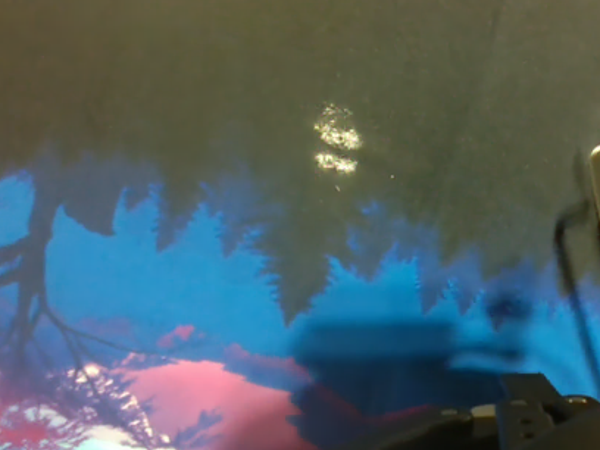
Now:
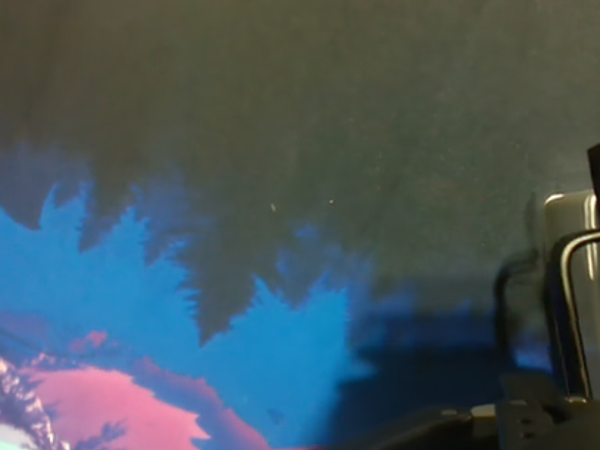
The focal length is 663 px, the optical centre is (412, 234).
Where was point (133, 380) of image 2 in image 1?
[224, 367]
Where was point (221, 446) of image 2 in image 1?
[316, 420]
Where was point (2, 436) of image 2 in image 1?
[101, 436]
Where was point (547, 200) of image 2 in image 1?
[593, 152]
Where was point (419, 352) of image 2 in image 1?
[490, 308]
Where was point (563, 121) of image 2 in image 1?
[599, 76]
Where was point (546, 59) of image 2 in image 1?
[577, 19]
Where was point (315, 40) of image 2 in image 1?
[359, 23]
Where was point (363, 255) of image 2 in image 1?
[428, 223]
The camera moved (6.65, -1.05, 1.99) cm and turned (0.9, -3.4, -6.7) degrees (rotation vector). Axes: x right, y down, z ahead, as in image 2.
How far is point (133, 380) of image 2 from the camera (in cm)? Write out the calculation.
In image 1: (224, 367)
Lens distortion: small
Without the rotation = (224, 367) rotated by (-0.9, 3.4, 6.7) degrees = (251, 355)
Disparity in x = 251 - 133 = 118 px
Pixels from centre = 251 - 412 = -161 px
Depth = (focal length · move right - pixels from centre · move ahead) / disparity = (663 · 6.65 - (-161) · 1.99) / 118 = (4408.95 - (-320.39)) / 118 = 4729.34 / 118 = 40.1 cm
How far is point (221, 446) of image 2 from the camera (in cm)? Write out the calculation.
In image 1: (316, 420)
Lens distortion: small
Without the rotation = (316, 420) rotated by (-0.9, 3.4, 6.7) degrees = (334, 420)
Disparity in x = 334 - 221 = 113 px
Pixels from centre = 334 - 412 = -78 px
Depth = (focal length · move right - pixels from centre · move ahead) / disparity = (663 · 6.65 - (-78) · 1.99) / 113 = (4408.95 - (-155.22)) / 113 = 4564.17 / 113 = 40.4 cm
